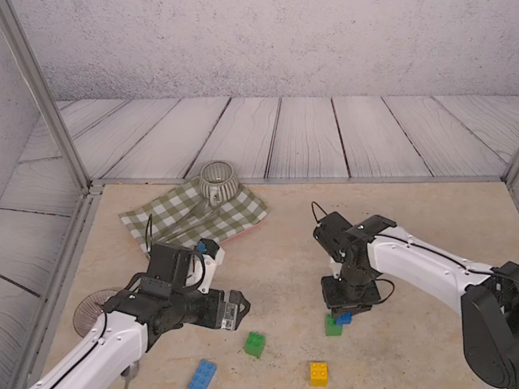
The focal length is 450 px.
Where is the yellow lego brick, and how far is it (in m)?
(318, 371), 0.855 m
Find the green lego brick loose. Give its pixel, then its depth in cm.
(254, 342), 90.0 cm
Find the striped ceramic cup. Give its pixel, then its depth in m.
(219, 184), 1.131 m
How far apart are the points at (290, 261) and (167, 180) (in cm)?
44.3
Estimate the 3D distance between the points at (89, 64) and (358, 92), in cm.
62.1
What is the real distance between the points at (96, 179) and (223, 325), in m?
0.715
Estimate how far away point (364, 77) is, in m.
1.045
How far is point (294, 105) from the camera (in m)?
1.100
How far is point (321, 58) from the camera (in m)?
1.012
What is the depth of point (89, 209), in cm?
121.0
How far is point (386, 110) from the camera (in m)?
1.113
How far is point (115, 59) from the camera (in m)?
1.007
